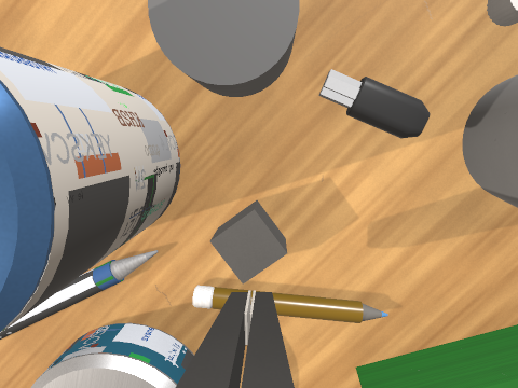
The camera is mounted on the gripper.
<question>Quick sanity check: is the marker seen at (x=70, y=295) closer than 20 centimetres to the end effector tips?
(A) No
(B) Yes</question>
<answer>(B) Yes</answer>
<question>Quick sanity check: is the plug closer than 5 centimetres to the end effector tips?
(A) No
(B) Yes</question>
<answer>(A) No</answer>
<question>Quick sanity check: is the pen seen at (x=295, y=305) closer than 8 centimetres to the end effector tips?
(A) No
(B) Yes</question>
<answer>(B) Yes</answer>
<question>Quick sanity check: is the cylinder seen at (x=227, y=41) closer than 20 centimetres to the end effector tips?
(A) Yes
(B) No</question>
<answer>(A) Yes</answer>
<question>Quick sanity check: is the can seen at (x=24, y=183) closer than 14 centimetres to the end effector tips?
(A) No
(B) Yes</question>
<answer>(B) Yes</answer>
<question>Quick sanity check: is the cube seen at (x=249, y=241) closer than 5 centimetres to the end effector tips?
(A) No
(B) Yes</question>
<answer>(B) Yes</answer>
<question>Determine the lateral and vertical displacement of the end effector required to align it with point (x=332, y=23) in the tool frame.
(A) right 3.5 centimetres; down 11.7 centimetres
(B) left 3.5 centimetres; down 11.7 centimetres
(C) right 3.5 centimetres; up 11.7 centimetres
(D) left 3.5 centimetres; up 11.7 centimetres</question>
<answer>(C) right 3.5 centimetres; up 11.7 centimetres</answer>
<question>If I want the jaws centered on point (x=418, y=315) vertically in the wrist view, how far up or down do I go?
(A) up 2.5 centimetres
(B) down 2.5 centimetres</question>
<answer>(B) down 2.5 centimetres</answer>
